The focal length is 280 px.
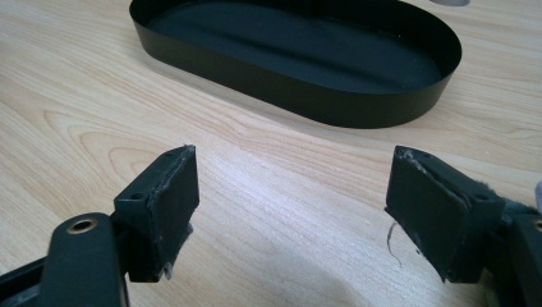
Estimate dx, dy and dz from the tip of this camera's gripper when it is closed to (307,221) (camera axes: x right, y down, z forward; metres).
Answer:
(0.010, 0.029, 0.032)

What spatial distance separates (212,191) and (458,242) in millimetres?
120

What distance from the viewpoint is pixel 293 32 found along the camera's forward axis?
0.908 ft

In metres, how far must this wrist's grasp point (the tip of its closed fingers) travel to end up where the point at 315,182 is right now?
0.05

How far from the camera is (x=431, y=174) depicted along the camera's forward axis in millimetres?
77

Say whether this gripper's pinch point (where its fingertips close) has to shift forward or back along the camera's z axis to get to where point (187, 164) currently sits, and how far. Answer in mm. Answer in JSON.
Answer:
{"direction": "back", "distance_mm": 25}

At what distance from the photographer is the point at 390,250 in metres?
0.13

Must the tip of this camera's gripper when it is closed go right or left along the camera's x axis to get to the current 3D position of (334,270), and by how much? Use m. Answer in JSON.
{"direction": "right", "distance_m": 0.021}

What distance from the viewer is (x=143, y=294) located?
122 millimetres

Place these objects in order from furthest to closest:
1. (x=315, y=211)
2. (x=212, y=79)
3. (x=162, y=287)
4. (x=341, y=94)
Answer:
1. (x=212, y=79)
2. (x=341, y=94)
3. (x=315, y=211)
4. (x=162, y=287)

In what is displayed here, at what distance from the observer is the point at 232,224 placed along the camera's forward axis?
14.4cm

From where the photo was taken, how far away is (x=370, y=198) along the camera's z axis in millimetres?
153

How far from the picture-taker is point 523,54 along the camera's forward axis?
251 millimetres

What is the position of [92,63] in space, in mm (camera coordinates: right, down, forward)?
(-161, -82, 250)

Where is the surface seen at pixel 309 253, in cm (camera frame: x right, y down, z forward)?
(1.9, 4.8, 13.3)

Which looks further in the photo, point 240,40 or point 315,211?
point 240,40

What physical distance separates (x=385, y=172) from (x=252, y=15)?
0.23 metres

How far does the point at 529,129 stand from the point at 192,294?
234 millimetres

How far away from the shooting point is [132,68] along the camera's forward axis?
24.3 cm

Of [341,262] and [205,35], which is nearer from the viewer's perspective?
[341,262]

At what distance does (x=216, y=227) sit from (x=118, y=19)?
28.9cm

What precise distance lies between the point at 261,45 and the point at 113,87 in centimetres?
13.3

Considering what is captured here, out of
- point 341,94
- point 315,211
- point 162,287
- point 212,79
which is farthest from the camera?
point 212,79

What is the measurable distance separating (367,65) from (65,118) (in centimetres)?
24.0

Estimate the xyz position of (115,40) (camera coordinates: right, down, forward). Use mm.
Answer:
(-155, -113, 277)

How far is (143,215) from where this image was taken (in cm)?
6.6

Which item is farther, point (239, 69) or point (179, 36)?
point (179, 36)
